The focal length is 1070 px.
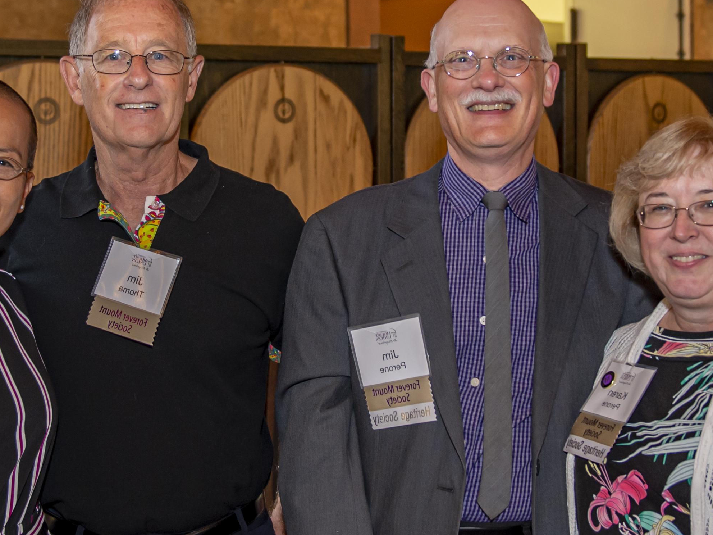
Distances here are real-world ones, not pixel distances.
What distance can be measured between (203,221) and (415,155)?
4.71 feet

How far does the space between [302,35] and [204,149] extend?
3515 millimetres

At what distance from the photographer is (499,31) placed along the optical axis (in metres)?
1.94

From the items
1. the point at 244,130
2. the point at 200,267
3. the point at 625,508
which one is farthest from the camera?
the point at 244,130

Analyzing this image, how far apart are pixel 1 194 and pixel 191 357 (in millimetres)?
434

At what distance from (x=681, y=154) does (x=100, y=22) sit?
108 centimetres

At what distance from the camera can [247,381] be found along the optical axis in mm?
2005

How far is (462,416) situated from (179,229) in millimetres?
640

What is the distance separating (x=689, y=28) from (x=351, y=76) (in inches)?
134

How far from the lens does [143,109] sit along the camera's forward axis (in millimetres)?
1969

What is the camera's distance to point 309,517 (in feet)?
5.96

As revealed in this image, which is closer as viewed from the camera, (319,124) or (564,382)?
(564,382)

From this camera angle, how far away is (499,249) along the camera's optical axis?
1906mm

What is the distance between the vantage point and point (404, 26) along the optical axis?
20.2 ft

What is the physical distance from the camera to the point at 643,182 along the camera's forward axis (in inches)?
70.0

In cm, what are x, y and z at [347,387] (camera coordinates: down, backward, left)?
(21, -188, 2)

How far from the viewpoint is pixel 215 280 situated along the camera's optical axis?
6.55 ft

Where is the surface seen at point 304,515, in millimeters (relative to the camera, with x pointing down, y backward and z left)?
(427, -1823, 90)

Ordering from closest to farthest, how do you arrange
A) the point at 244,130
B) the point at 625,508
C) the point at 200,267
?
1. the point at 625,508
2. the point at 200,267
3. the point at 244,130

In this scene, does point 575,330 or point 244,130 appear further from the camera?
point 244,130

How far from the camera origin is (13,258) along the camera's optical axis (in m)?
2.04

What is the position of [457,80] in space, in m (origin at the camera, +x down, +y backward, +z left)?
(-0.33, -1.94, -0.18)
